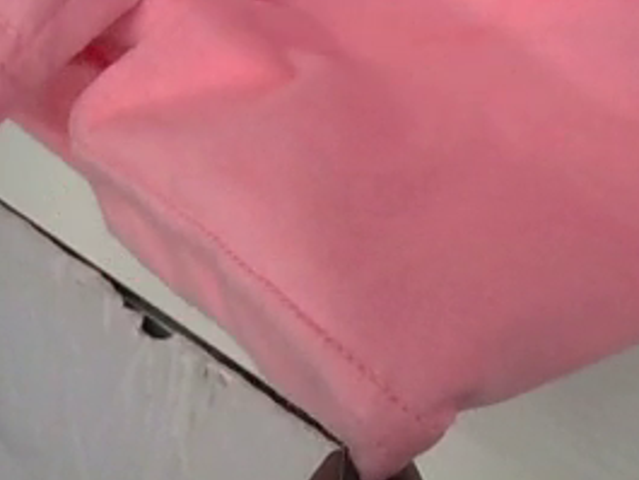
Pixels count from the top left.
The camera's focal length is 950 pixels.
Prompt: I'm trying to figure out if the spot at pixel (519, 112) or the spot at pixel (384, 201) is closer to the camera. Which? Tell me briefly.
Response: Looks like the spot at pixel (384, 201).

Prompt: Determine whether the spot at pixel (481, 379) or the spot at pixel (150, 288) is closer to the camera. Answer in a sentence.
Response: That would be the spot at pixel (481, 379).

Prompt: what's the real distance the spot at pixel (384, 201) to the spot at pixel (167, 464)
Tell me briefly.
Response: Close to 19.7 centimeters.

Prompt: Give the depth of the spot at pixel (384, 309) relative to the camera. Tell me briefly.
Response: 13.6 centimeters or so.

Prompt: What distance is there between the spot at pixel (150, 288) and the spot at pixel (384, 309)? Tell me briefly.
Response: About 17.5 centimeters, straight-line.

Prompt: Please tell me whether the spot at pixel (196, 167) or the spot at pixel (167, 464) is farther from the camera. Answer in a sentence.
Response: The spot at pixel (167, 464) is the more distant one.

